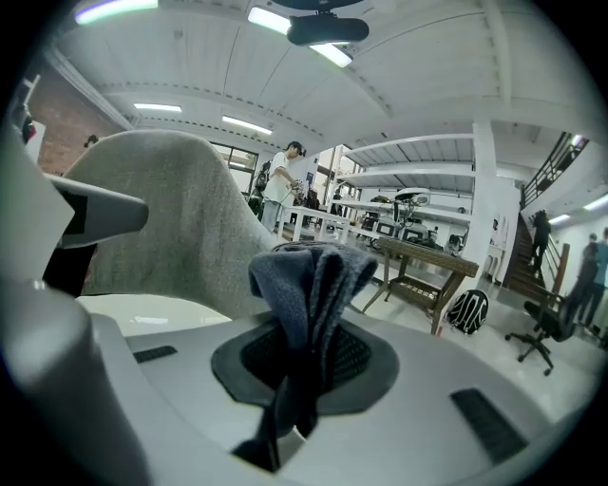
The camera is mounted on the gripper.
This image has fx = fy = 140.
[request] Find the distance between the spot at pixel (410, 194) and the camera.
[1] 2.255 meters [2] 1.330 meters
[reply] [2] 1.330 meters
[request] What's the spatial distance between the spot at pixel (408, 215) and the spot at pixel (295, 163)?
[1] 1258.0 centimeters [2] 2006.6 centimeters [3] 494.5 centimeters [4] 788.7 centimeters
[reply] [3] 494.5 centimeters
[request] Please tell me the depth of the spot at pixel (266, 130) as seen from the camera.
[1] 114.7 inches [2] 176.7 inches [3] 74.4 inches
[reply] [1] 114.7 inches
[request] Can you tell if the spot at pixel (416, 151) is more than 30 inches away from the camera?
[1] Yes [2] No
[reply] [1] Yes
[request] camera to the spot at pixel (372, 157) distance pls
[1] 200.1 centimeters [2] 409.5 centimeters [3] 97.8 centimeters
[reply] [1] 200.1 centimeters
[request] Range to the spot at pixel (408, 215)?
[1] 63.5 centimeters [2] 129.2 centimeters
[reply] [2] 129.2 centimeters
